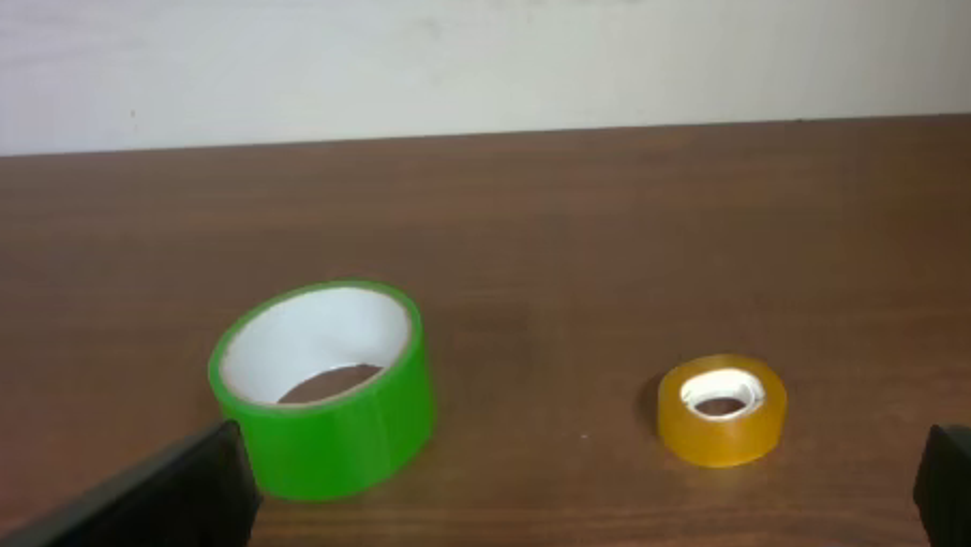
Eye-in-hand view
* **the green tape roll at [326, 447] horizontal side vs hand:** left
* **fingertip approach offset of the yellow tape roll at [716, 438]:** 157 mm
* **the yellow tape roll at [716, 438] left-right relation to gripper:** right
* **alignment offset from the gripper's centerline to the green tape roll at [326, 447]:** 106 mm left, 133 mm down
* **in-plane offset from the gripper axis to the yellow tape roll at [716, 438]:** 53 mm right, 144 mm down
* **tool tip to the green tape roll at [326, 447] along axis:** 138 mm
